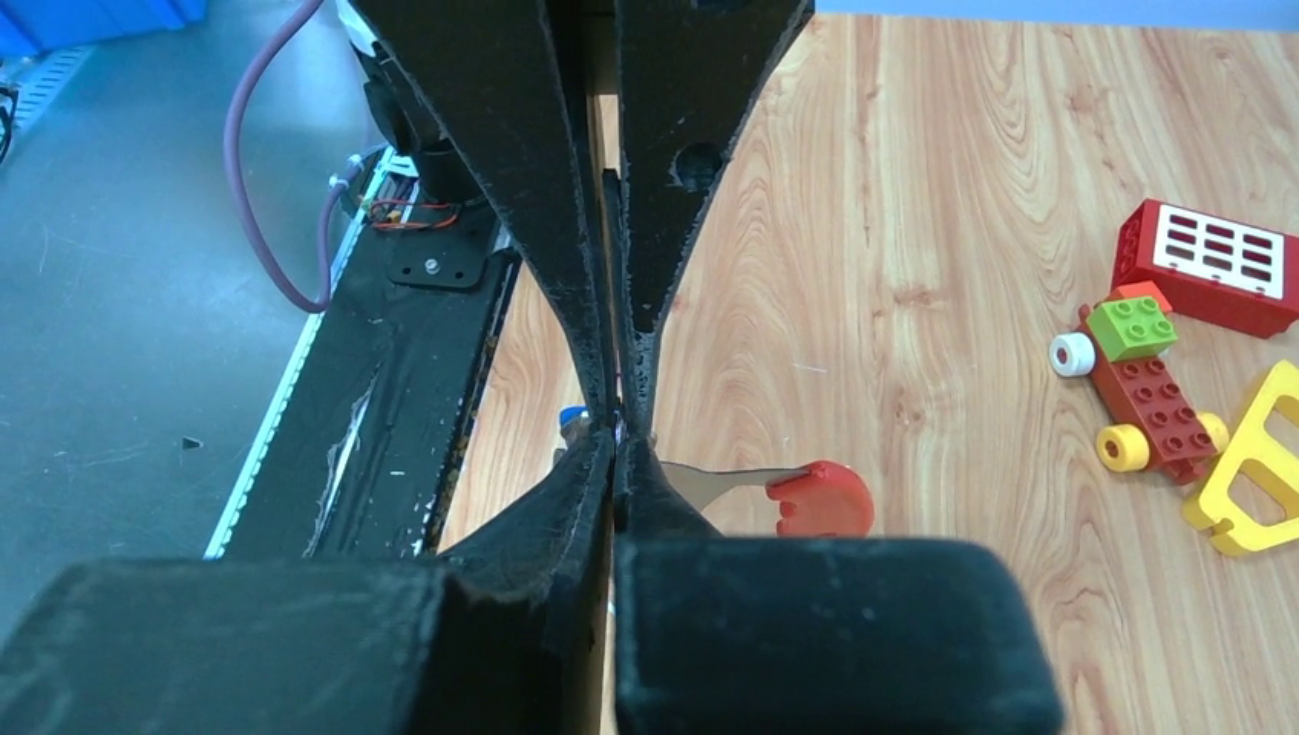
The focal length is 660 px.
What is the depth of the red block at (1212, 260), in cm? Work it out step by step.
Real size ≈ 6.8 cm
Endpoints: (1197, 318), (1223, 220)
Size in the image = √((1223 - 1197)² + (318 - 220)²) = 101 px
Depth = focal length × real size / size in the image = 660 × 6.8 / 101 = 44.4 cm
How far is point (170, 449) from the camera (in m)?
0.425
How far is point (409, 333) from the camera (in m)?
0.461
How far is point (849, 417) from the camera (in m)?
0.417
